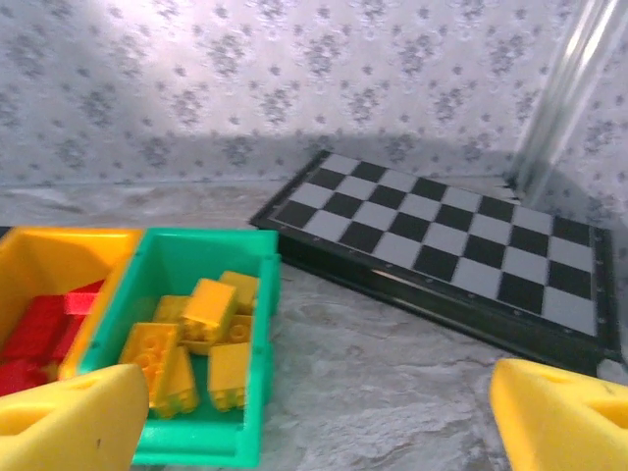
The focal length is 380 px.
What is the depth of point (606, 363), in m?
0.343
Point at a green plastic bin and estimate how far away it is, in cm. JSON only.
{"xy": [173, 257], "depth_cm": 35.9}
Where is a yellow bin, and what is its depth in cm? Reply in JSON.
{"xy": [44, 260], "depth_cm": 36.2}
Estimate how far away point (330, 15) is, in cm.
43.8
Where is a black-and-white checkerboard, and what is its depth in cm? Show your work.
Pixel: (511, 257)
Endpoints: (283, 192), (608, 287)
Size in the image = √((608 - 283)² + (287 - 192)²) = 339 px
Actual size ≈ 34.3 cm
Distance from the camera = focal length × actual size / size in the image = 380 × 34.3 / 339 = 38.4 cm
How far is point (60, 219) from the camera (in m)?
0.479
